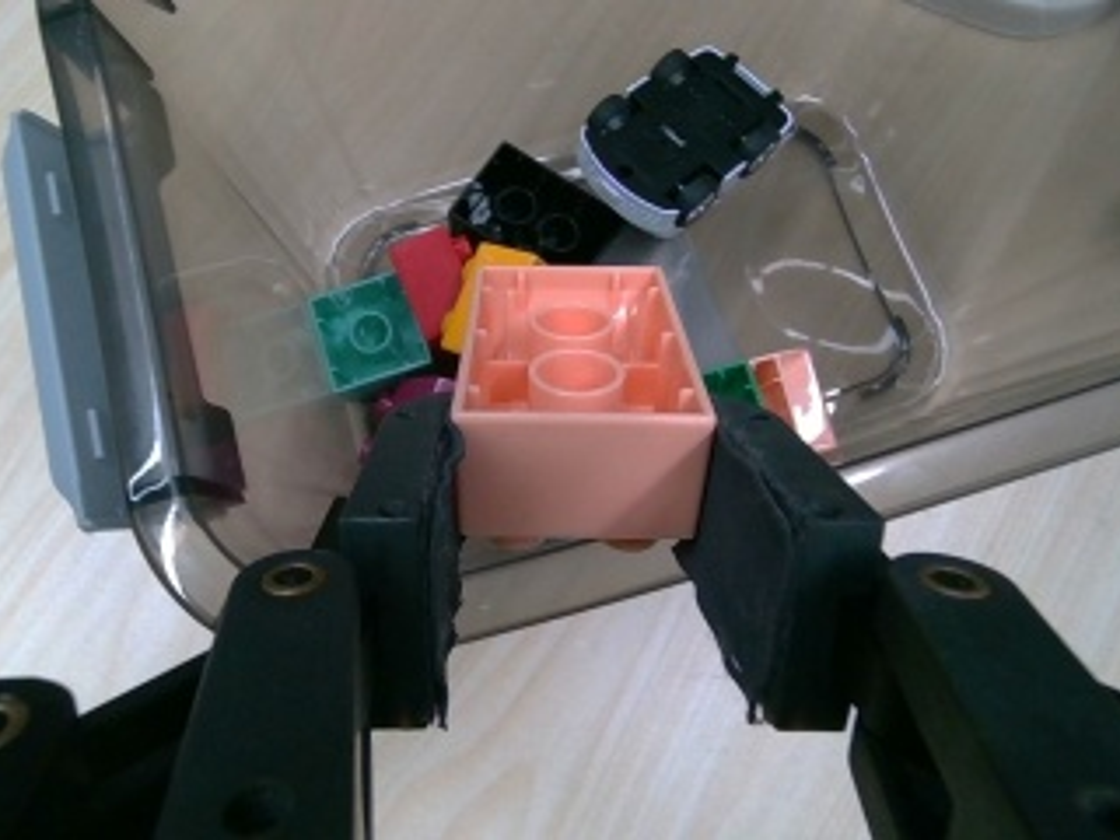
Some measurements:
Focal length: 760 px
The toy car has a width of 4.4 centimetres.
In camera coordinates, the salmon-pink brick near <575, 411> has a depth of 9.5 centimetres.
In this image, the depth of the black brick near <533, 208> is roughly 24.0 centimetres.
